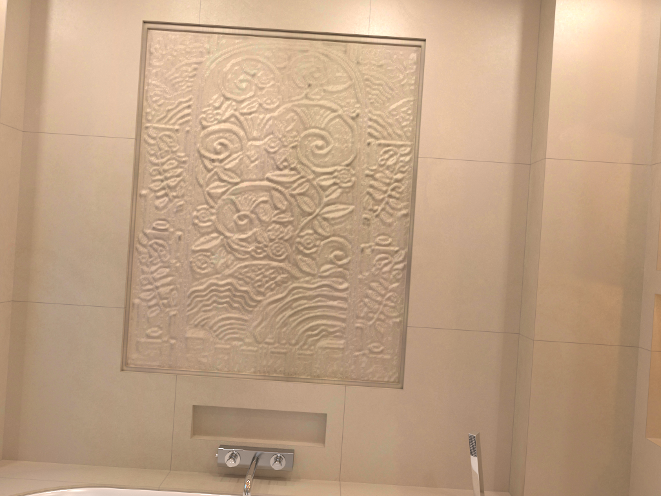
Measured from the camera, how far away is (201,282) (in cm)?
219

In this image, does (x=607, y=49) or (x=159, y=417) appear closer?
(x=607, y=49)

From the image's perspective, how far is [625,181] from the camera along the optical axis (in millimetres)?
2008

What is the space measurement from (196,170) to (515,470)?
5.36 feet

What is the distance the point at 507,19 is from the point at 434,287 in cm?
104

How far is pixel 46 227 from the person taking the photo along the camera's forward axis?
7.08ft

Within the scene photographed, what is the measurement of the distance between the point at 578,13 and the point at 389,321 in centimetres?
129

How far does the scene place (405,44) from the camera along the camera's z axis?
2176 millimetres

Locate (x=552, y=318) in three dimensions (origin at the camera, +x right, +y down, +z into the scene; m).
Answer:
(0.78, 0.25, 2.01)

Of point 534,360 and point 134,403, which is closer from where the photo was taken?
point 534,360

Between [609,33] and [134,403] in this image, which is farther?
[134,403]

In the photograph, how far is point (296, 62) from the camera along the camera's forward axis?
2182mm

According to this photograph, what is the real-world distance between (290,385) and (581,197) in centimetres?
126

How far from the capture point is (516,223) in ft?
7.08

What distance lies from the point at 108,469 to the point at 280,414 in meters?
0.67

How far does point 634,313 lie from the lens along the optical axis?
2009 millimetres

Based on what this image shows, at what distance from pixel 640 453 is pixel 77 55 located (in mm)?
2474

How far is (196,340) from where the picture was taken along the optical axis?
2.18 m

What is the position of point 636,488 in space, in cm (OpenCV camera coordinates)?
(105, 83, 197)

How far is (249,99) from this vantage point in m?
2.18

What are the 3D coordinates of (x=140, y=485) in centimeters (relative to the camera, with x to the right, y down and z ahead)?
(-67, 83, 201)
